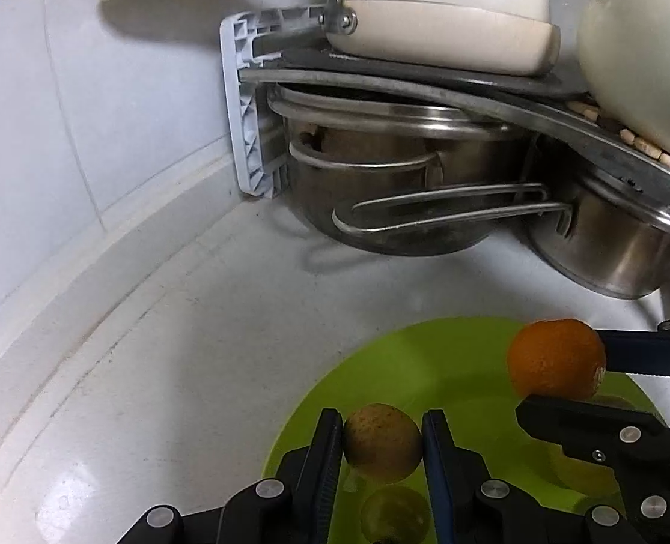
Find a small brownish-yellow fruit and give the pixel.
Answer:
[383,442]

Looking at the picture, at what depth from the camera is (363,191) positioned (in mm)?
225

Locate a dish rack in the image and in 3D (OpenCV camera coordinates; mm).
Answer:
(253, 116), at (-65, -122, 267)

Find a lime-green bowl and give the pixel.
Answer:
(310, 415)

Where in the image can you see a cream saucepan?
(446, 8)

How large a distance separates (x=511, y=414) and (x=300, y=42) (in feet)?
0.976

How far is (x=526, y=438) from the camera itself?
0.504 feet

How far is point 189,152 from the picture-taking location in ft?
0.908

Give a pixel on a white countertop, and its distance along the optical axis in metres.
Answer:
[116,376], 0.198 metres

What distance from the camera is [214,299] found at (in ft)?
0.796

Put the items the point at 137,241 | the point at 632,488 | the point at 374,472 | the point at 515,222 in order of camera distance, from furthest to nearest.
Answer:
1. the point at 515,222
2. the point at 137,241
3. the point at 374,472
4. the point at 632,488

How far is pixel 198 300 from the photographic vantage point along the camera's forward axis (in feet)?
0.794

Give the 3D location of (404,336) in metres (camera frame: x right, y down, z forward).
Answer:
(0.036, 0.033, 0.187)

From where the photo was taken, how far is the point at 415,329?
0.190 meters

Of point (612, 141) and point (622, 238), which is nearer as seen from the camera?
point (612, 141)

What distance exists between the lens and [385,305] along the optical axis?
231 millimetres

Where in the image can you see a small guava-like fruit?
(395, 514)

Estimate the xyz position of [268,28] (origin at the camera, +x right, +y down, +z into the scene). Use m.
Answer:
(-0.057, -0.188, 0.237)

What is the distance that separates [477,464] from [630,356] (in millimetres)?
89

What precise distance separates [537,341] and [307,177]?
18.4 centimetres

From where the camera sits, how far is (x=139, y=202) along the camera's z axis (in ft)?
0.816

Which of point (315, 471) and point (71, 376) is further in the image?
point (71, 376)

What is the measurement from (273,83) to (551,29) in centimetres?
18.8
